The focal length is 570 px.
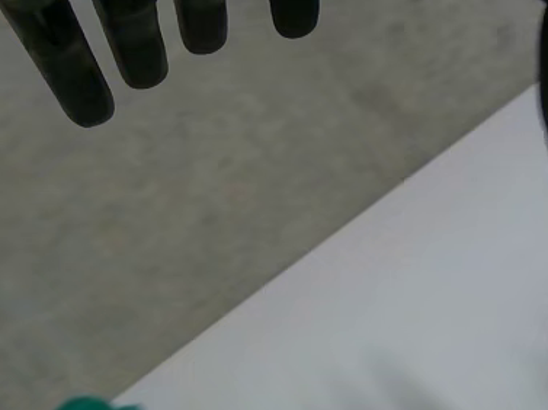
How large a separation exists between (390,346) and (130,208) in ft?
1.18

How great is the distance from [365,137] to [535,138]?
198mm

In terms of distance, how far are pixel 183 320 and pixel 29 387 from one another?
185 millimetres

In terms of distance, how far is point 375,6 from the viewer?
0.66m

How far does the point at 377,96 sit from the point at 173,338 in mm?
368

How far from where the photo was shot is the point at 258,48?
640 millimetres

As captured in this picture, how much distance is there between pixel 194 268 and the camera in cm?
65.8

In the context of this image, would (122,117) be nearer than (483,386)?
No

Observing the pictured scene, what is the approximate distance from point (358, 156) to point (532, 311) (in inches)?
14.97

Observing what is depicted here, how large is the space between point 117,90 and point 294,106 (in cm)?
19.1

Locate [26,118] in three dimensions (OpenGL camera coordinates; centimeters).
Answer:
(-25.1, 8.7, -60.7)

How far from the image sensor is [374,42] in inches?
26.09

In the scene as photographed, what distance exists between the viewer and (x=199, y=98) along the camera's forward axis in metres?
0.64

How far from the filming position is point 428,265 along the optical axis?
453 mm

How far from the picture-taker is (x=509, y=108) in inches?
26.58

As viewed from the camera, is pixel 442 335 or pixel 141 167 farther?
pixel 141 167

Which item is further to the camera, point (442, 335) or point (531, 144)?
point (531, 144)

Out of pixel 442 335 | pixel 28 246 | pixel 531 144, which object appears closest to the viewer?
pixel 442 335

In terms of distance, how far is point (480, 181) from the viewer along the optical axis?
1.754 ft

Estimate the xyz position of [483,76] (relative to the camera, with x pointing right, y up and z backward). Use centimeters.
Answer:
(25.5, 15.7, -69.2)

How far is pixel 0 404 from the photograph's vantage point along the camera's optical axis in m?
0.64

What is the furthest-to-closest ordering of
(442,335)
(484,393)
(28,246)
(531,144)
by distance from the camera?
1. (28,246)
2. (531,144)
3. (442,335)
4. (484,393)

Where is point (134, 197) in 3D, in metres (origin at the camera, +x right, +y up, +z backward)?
(-0.151, 0.008, -0.636)
